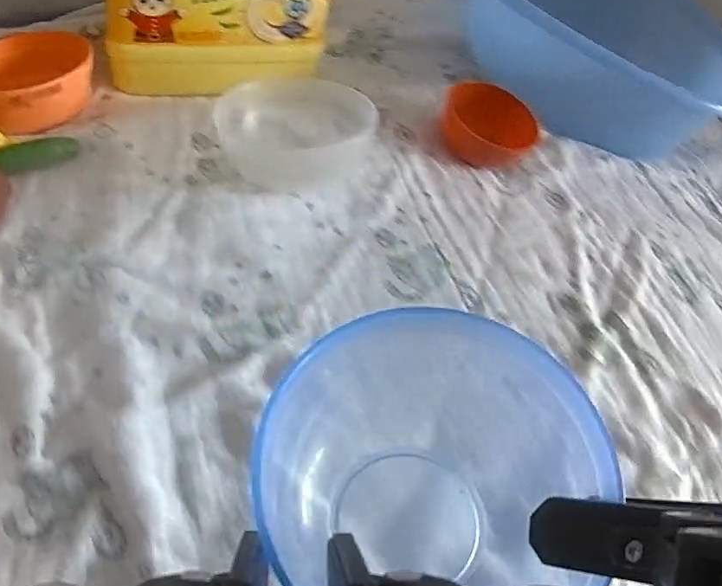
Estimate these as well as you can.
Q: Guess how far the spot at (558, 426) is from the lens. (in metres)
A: Approx. 0.174m
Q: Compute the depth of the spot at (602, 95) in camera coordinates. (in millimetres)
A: Approx. 418mm
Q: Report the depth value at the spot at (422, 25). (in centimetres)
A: Approx. 52.1cm
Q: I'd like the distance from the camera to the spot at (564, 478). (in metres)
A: Approx. 0.169m
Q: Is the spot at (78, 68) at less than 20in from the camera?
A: Yes
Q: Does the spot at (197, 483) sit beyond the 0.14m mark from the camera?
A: Yes
